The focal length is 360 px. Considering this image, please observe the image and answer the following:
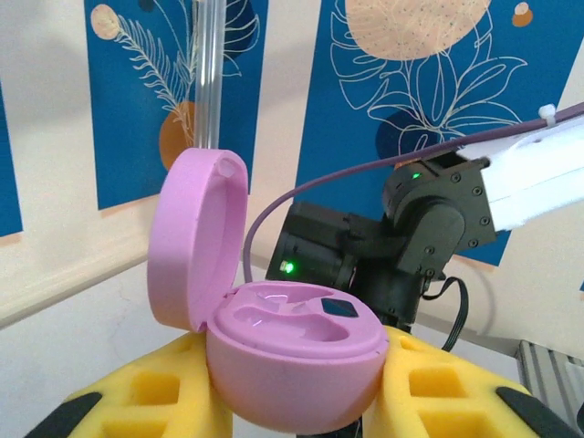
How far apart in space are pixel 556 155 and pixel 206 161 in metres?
0.255

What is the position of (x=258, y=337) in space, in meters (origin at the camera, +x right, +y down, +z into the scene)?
(-0.006, 0.021, 0.063)

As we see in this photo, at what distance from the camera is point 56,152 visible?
547 mm

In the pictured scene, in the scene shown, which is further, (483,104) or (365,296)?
(483,104)

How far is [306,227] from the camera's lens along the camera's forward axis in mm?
274

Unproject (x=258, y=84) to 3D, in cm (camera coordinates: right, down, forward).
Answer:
(-7.2, -28.1, 75.7)

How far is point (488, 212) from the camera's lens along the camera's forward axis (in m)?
0.243

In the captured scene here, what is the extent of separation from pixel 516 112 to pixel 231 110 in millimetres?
554

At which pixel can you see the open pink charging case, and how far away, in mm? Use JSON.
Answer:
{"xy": [284, 338], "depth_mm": 64}

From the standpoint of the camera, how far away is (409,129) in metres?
0.649

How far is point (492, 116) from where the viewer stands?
0.587 meters

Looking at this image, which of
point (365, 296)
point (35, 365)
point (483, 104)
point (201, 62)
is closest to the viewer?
point (365, 296)

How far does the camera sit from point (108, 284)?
651 mm

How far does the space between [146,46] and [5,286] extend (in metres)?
0.458

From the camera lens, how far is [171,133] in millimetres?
756

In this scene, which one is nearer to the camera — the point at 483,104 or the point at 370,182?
the point at 483,104

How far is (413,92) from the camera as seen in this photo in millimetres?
631

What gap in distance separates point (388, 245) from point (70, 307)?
1.814 ft
